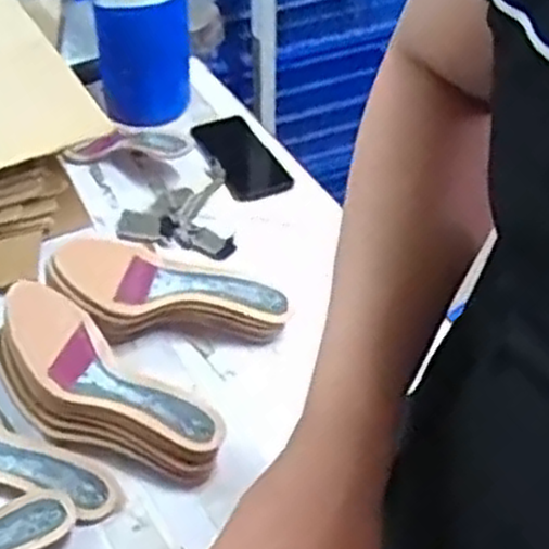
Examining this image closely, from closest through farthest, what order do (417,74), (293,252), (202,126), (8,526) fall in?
(417,74) → (8,526) → (293,252) → (202,126)

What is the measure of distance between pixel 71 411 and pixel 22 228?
30.9 centimetres

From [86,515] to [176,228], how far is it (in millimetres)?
388

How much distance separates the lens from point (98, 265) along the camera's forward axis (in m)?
0.88

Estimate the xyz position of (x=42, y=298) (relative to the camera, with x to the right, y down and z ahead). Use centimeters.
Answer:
(-22.9, 2.4, 84.1)

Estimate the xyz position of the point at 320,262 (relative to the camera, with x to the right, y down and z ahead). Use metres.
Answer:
(0.052, -0.014, 0.999)

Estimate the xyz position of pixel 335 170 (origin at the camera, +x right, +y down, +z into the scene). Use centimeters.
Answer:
(12.7, -21.7, 183.5)

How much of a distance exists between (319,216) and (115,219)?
0.25 metres

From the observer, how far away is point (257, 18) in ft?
4.84

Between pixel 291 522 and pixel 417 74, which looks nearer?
pixel 291 522

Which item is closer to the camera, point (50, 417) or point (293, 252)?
point (50, 417)

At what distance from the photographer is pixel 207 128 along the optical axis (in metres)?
1.16

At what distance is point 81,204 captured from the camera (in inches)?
41.55

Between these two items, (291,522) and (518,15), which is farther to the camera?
(291,522)

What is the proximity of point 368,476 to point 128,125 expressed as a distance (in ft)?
3.04

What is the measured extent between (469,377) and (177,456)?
16.14 inches

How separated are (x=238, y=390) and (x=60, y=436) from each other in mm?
181

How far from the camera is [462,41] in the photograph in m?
0.47

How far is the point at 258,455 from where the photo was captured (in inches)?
31.93

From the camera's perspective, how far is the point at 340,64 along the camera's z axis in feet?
5.64

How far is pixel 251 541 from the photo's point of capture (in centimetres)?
38.9

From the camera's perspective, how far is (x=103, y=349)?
835mm

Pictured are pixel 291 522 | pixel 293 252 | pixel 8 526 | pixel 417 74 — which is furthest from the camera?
pixel 293 252
